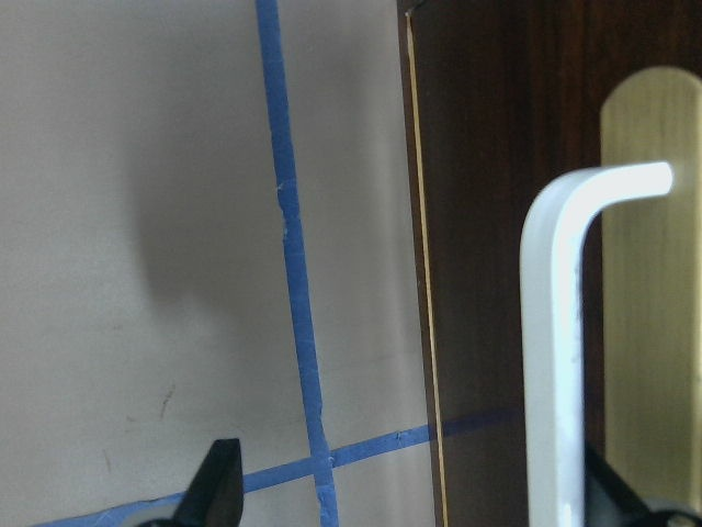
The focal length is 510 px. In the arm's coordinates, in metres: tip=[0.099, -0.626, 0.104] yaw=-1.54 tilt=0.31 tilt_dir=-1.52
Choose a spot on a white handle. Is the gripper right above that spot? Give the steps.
White handle: at (559, 219)
Going straight down, the gripper lands at: (316, 357)
Gap right in the picture ≈ 0.020 m
Gap up in the picture ≈ 0.072 m
Picture right, in the arm's axes = (cos(yaw), sin(yaw)) = (cos(-1.54), sin(-1.54)) = (0.031, -1.000)
Picture up, in the arm's axes = (-sin(yaw), cos(yaw)) = (1.000, 0.031)
Move = gap right × picture right + gap up × picture up = 0.020 × (0.031, -1.000) + 0.072 × (1.000, 0.031) = (0.073, -0.018) m
Target = tip + move = (0.099, -0.626) + (0.073, -0.018) = (0.172, -0.644) m
Length of the move = √(0.073² + (-0.018)²) = 0.075 m
Lined up (within 0.02 m)? 0.075 ≥ 0.02, so no
